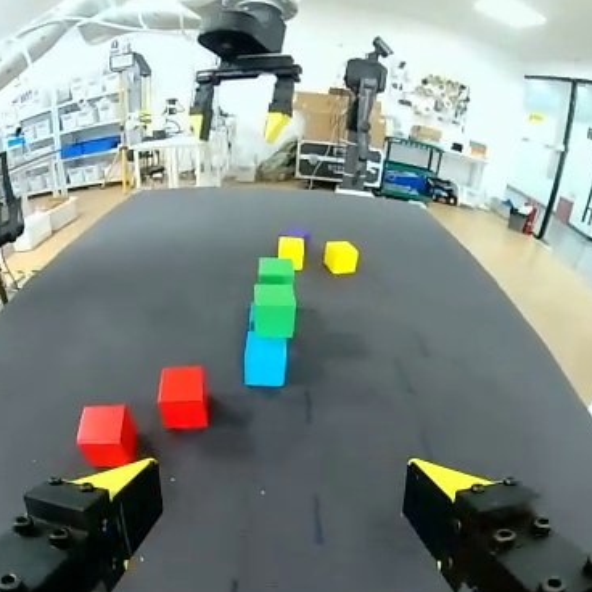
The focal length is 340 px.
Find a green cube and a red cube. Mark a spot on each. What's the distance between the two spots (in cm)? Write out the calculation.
Green cube: at (272, 300), depth ≈ 24.5 cm
Red cube: at (182, 385), depth ≈ 21.3 cm
Difference in the image plane ≈ 8.2 cm
Depth difference = 24.5 - 21.3 = 3.2 cm
Total distance = √(difference in the image plane² + depth difference²) = √(8.2² + 3.2²) = 8.8 cm
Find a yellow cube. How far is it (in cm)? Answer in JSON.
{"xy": [290, 245], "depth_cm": 40.1}
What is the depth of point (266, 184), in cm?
365.1
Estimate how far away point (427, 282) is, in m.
0.417
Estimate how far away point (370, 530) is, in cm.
17.5
